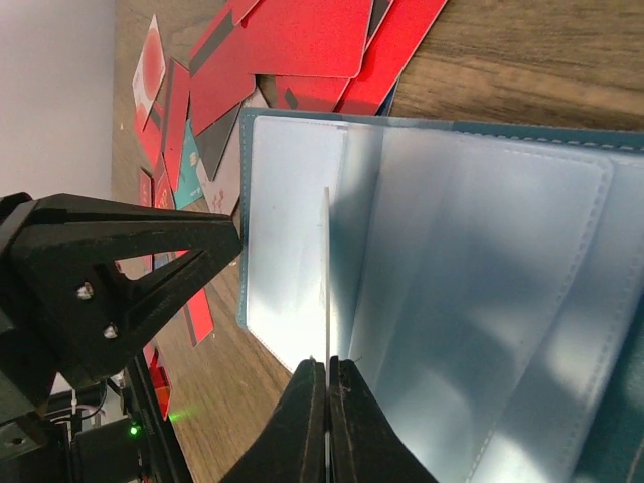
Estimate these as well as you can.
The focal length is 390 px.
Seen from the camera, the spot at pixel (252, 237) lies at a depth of 17 cm.
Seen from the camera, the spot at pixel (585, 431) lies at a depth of 7 cm.
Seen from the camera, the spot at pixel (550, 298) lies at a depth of 8 cm.
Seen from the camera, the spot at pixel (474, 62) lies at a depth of 10 cm.
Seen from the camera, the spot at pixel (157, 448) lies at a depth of 38 cm.
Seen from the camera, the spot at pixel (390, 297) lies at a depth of 11 cm.
